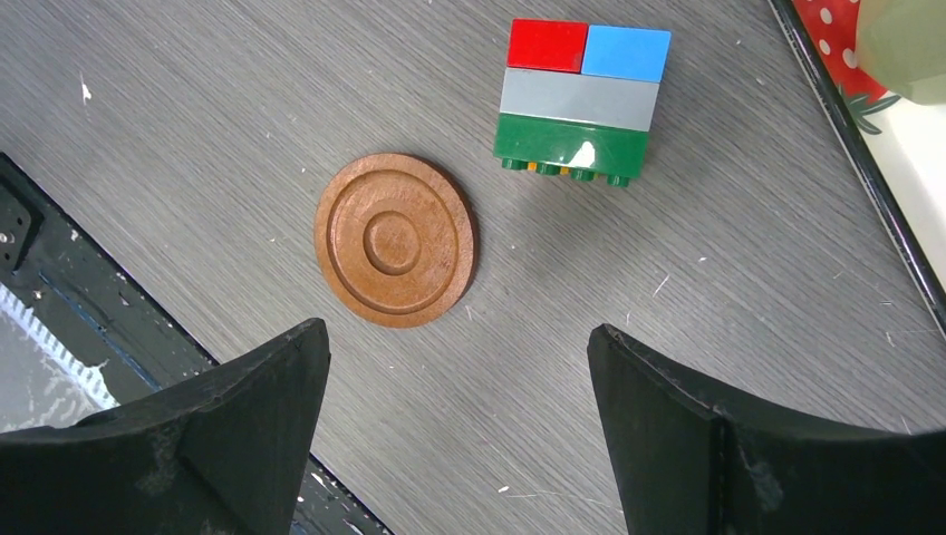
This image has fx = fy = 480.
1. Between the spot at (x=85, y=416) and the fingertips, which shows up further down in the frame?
the spot at (x=85, y=416)
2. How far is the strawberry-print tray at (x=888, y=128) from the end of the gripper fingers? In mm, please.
224
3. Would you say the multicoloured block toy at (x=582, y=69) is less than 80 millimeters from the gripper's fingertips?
no
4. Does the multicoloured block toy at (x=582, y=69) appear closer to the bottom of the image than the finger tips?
no
